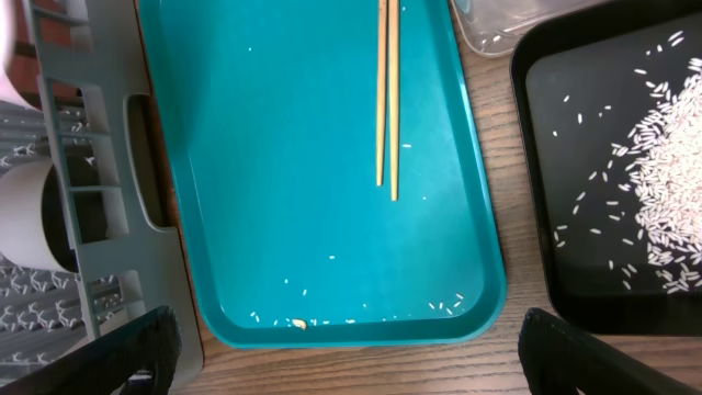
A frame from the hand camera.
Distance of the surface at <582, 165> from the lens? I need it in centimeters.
23.5 centimetres
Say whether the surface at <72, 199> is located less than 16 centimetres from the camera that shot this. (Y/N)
N
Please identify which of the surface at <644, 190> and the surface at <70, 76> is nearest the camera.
the surface at <644, 190>
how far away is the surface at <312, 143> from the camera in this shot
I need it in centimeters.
31.7 centimetres
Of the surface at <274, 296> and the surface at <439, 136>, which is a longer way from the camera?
the surface at <274, 296>
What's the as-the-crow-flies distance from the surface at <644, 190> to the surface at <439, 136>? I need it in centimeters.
13.4 centimetres
